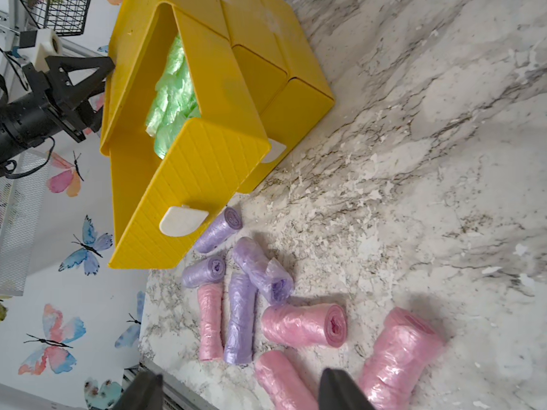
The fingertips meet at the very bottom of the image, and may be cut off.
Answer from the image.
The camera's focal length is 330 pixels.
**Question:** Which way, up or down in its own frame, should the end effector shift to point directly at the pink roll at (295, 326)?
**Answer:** For pointing at the pink roll at (295, 326), the required vertical shift in the tool frame is down.

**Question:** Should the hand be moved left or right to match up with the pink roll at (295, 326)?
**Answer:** Right, no doubt.

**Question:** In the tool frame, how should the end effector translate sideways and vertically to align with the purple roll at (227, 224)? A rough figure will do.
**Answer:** Move 0.01 metres to the left and 0.15 metres down.

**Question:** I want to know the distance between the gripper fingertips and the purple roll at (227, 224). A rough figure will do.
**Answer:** approx 0.40 metres

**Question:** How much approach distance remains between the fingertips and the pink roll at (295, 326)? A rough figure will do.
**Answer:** Estimated 0.19 metres.

